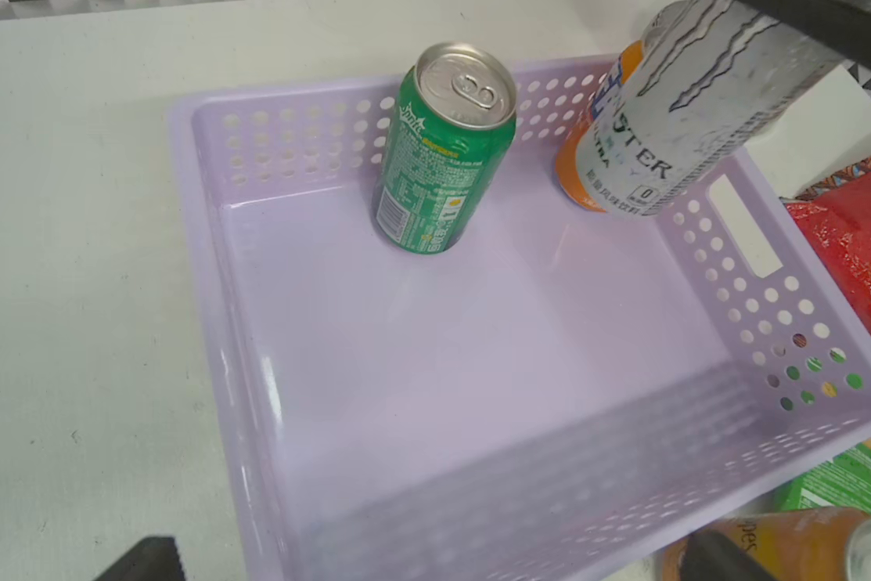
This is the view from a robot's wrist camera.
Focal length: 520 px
Q1. What is the distance that the fingertips are from the green can at column 442, row 148?
A1. Approx. 19.5 cm

Q2. Which way must you shift to be aligned with the silver-grey can at column 692, row 102: left or right?
A2. Right

Q3. How far ahead of the fingertips, along the approach axis, is the silver-grey can at column 692, row 102?
A3. Approx. 16.0 cm

